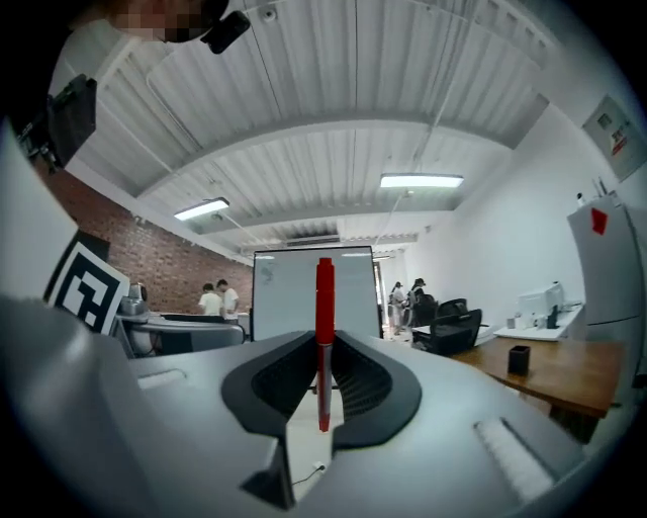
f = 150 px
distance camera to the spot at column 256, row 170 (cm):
180.8
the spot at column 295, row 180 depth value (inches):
81.9
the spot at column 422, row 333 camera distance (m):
1.167
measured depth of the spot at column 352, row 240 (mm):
4362
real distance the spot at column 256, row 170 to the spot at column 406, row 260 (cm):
471.0
